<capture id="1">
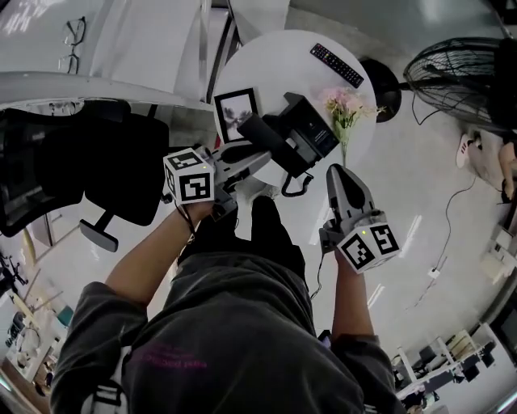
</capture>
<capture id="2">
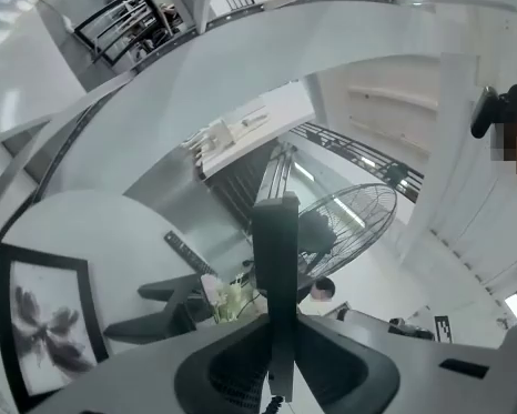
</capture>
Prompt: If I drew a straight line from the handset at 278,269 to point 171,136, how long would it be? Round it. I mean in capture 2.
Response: 0.53 m or so.

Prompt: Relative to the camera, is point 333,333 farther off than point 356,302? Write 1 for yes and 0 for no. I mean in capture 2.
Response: 0

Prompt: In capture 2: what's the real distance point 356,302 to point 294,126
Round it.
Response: About 3.30 m, straight-line.

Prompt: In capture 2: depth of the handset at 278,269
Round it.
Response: The camera is 0.09 m from the handset at 278,269.

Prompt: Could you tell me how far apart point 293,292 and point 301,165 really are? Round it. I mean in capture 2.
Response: My estimate is 4.88 m.

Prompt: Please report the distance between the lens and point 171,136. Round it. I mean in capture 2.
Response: Estimated at 0.47 m.

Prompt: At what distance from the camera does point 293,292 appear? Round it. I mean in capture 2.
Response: About 0.09 m.

